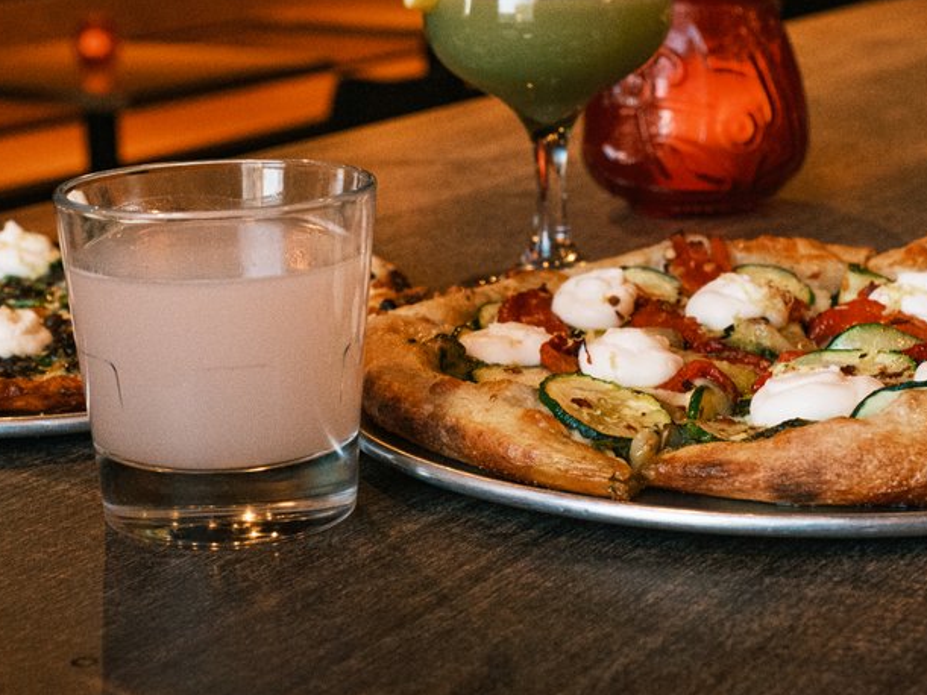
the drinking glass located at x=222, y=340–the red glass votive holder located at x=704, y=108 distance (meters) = 0.442
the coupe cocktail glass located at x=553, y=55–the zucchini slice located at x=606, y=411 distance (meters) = 0.260
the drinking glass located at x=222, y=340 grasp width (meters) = 0.083
